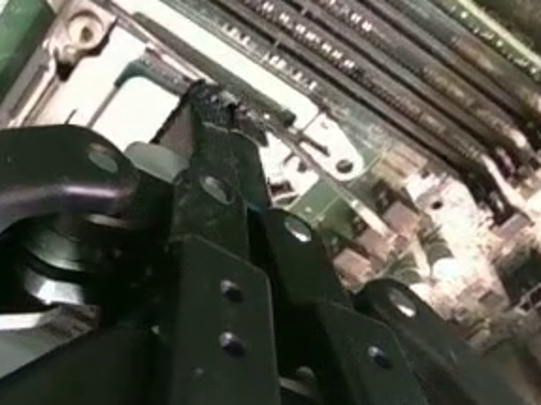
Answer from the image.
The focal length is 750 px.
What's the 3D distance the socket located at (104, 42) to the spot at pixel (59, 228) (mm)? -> 90 millimeters
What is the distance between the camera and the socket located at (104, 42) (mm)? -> 180 millimeters
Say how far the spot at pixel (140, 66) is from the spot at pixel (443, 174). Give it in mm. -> 92 millimeters
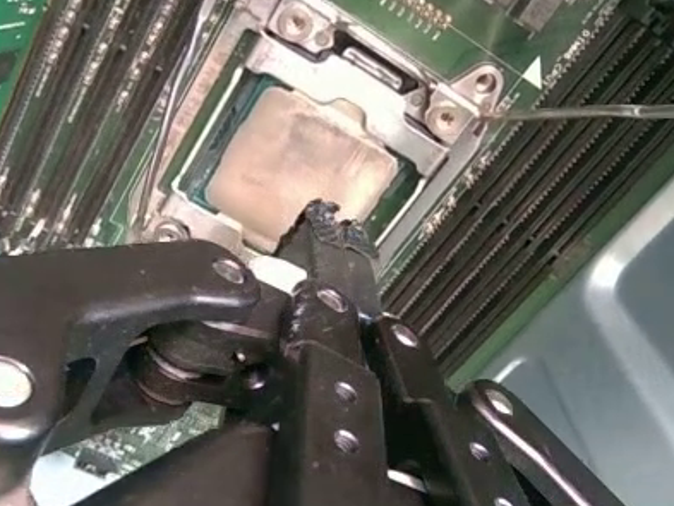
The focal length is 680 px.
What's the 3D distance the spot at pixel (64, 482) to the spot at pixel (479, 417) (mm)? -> 209 millimeters
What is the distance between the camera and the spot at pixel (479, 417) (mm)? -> 114 millimeters
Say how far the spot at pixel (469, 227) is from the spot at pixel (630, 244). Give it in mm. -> 48 millimeters
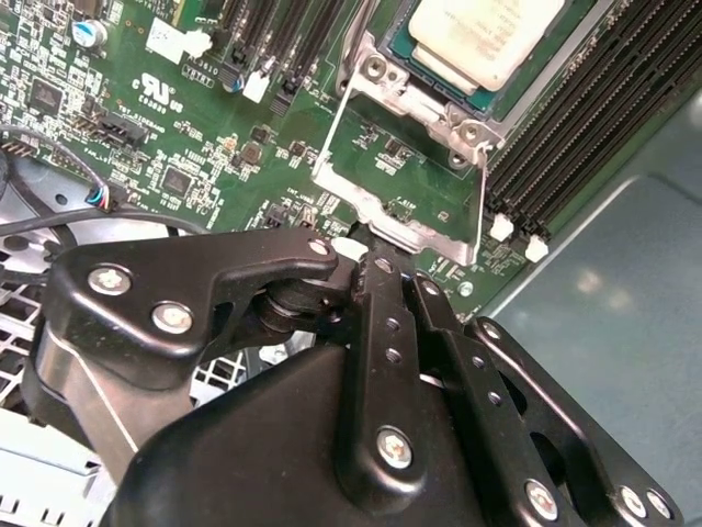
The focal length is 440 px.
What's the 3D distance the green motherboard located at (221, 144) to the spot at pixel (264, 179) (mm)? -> 23 millimeters
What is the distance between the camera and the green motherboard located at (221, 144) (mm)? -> 184 millimeters
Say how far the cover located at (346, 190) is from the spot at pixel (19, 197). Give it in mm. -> 144 millimeters
